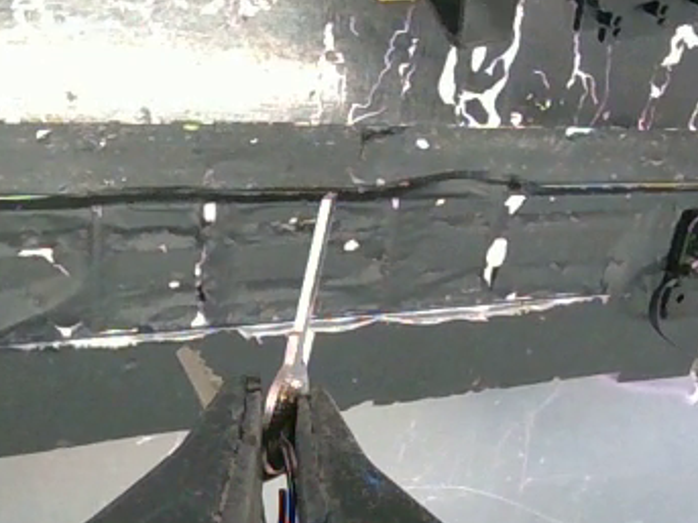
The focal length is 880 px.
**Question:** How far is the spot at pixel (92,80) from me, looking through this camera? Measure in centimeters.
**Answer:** 35.0

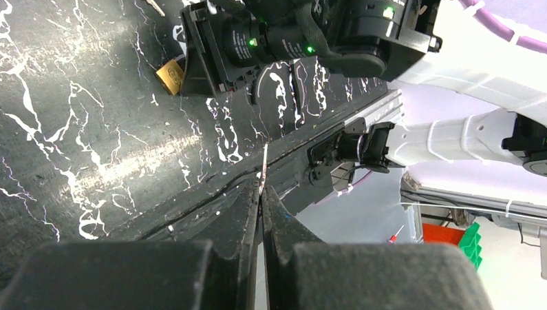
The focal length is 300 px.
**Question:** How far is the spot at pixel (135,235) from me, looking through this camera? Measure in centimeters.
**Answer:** 38.5

